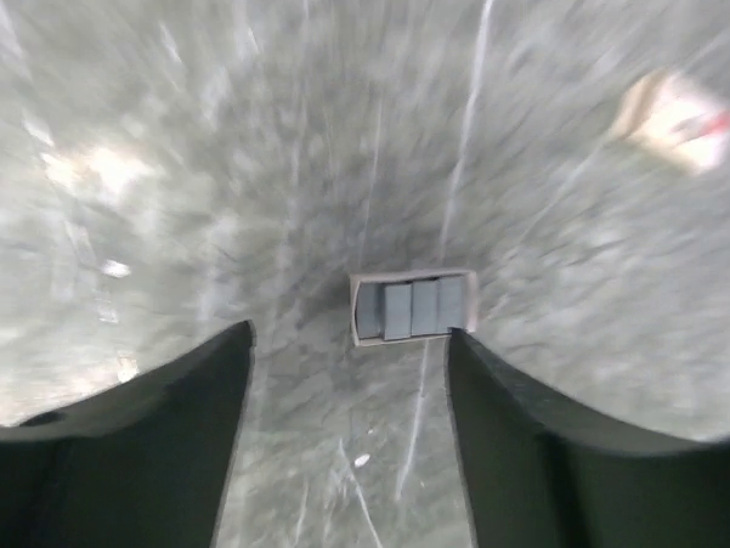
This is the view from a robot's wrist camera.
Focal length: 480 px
Query: dist pixel (354, 526) to pixel (384, 188), in centimetres? Answer in a sentence.
Result: The distance separating pixel (354, 526) and pixel (384, 188) is roughly 16.9 centimeters.
Query: What depth would a depth sensor at the camera report for pixel (156, 159), in centimetres? Answer in a sentence.
Result: Measured from the camera, pixel (156, 159) is 18.6 centimeters away.
Query: the depth at pixel (699, 38), in centimetres? Answer in a sentence.
Result: By my estimate, pixel (699, 38) is 24.7 centimeters from the camera.
Query: Please tell me the depth of pixel (384, 188) as seen from the camera. Answer in centimetres. Answer in a sentence.
Result: The range from the camera to pixel (384, 188) is 21.3 centimeters.
Query: what is distance between pixel (699, 38) and pixel (156, 159)
Answer in centimetres. Answer in a sentence.
Result: In the real scene, pixel (699, 38) and pixel (156, 159) are separated by 27.5 centimeters, point to point.
Query: Need the camera-distance difference: pixel (354, 526) minus pixel (81, 41). Answer in centimetres. Answer in a sentence.
Result: Pixel (354, 526) sits deeper in the scene than pixel (81, 41), by 6.7 centimeters.
Query: camera to pixel (275, 255) distance pls
Answer in centimetres. Answer in a sentence.
Result: Pixel (275, 255) appears at a camera distance of 20.5 centimeters.
Query: In the actual world, pixel (81, 41) is how far from pixel (248, 526), in centimetres? Answer in a sentence.
Result: The distance from pixel (81, 41) to pixel (248, 526) is 21.6 centimeters.
